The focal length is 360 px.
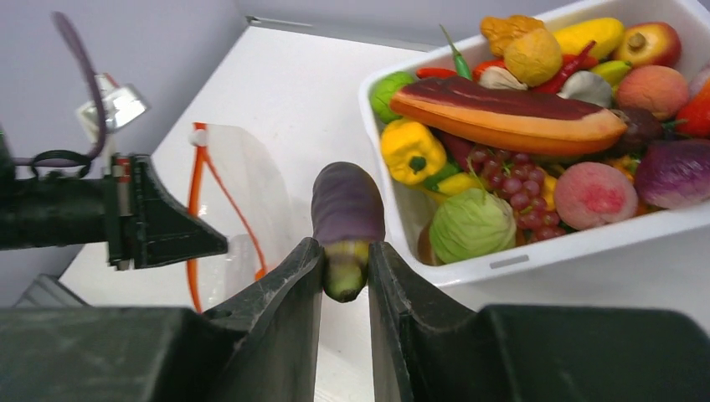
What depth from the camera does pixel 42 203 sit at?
0.28 m

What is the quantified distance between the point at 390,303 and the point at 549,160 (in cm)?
41.6

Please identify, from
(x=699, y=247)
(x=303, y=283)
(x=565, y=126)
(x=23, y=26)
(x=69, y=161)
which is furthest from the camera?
(x=23, y=26)

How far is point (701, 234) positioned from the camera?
0.45 m

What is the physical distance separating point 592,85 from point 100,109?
0.49m

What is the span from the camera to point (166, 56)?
0.79 m

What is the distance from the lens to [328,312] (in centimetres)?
53.1

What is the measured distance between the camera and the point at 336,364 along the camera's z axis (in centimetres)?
49.6

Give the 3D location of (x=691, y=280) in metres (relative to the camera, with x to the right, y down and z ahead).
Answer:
(0.407, 0.098, 0.429)

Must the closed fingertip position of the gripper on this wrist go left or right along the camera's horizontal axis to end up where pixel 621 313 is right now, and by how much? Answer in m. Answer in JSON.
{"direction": "right", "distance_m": 0.027}

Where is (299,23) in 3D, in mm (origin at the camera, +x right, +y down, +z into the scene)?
(-125, -414, 849)

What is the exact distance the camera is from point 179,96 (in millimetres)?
841

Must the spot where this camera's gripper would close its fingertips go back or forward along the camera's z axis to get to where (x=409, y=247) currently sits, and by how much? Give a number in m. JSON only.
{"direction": "forward", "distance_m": 0.246}

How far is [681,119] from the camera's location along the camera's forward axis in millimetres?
381

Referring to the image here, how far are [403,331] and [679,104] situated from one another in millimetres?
495

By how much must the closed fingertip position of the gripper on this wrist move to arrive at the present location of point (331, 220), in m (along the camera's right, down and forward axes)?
(-0.006, -0.009, 0.006)

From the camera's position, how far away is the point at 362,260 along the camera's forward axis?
14.2 centimetres

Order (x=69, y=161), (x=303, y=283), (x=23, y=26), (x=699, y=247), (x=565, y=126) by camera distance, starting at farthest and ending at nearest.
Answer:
(x=23, y=26)
(x=699, y=247)
(x=565, y=126)
(x=69, y=161)
(x=303, y=283)

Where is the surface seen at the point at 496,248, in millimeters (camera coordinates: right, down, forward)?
(154, 52, 385)

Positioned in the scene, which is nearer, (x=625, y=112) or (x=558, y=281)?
(x=625, y=112)

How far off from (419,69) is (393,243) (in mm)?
250

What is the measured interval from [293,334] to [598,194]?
0.36 m

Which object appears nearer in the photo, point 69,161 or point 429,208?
point 69,161

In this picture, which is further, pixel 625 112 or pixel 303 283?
pixel 625 112

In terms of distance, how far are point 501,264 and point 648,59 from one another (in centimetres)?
32.3

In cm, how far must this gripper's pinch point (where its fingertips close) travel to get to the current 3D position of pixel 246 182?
22.6

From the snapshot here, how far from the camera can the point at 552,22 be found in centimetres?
46.7
